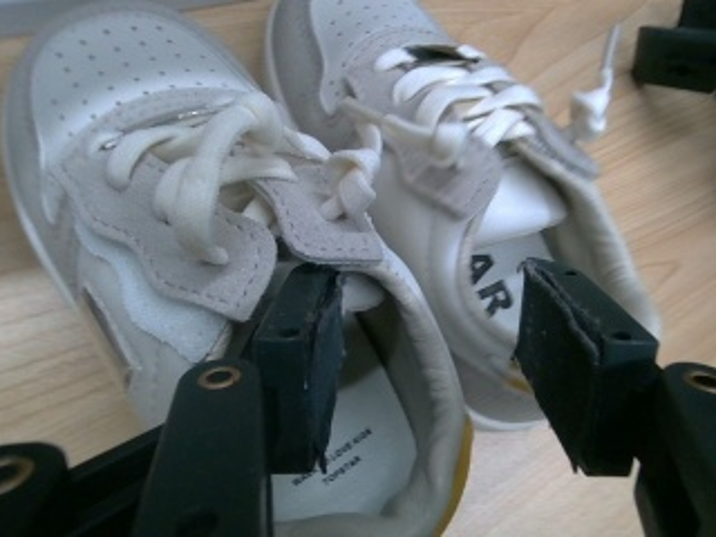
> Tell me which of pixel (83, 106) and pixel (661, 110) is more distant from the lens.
pixel (661, 110)
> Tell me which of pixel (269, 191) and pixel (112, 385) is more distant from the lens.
pixel (112, 385)
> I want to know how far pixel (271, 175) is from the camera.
9.2 cm
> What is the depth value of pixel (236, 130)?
8.4 cm
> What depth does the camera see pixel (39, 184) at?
10.3 cm
